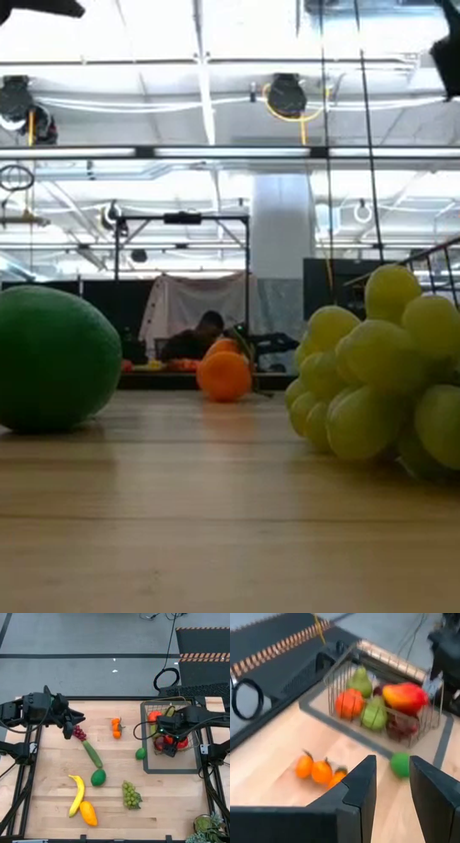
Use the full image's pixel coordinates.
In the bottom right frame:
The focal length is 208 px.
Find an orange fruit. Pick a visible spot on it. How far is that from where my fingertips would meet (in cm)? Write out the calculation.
Where the fingertips would meet: at (392, 766), depth ≈ 11.0 cm
Orange fruit: at (349, 704), depth ≈ 54.1 cm
Ahead = object depth − fingertip depth = 54.1 − 11.0 = 43.1 cm
Right of the fingertips ≈ -7.2 cm
Down from the fingertips ≈ -8.7 cm
Total distance = √(ahead² + right² + down²) = √(43.1² + (-7.2)² + (-8.7)²) = 44.6 cm
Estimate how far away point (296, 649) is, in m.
2.131
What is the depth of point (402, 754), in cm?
48.7
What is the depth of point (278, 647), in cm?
206.9
